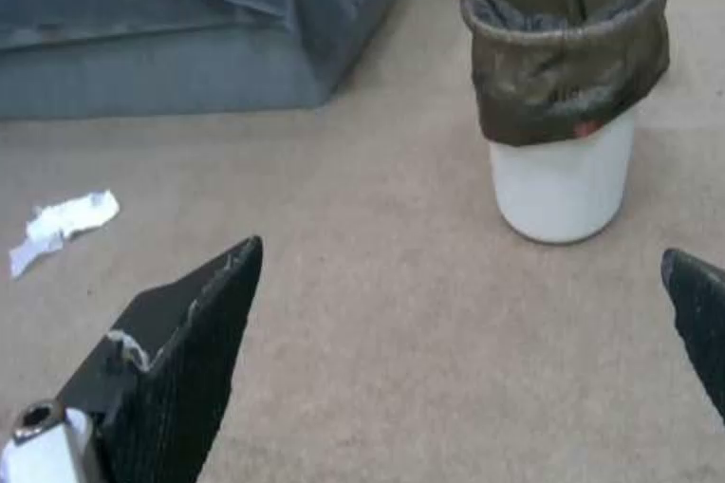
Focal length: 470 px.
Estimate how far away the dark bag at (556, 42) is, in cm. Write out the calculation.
Actual span ≈ 22.7 cm
Edge pixels: (473, 56), (667, 24)
Span in the image = √((667 - 473)² + (56 - 24)²) = 197 px
Depth = focal length × actual span / span in the image = 470 × 22.7 / 197 = 54.2 cm
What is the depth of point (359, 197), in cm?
84.6
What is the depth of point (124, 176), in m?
1.087
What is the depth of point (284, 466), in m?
0.547
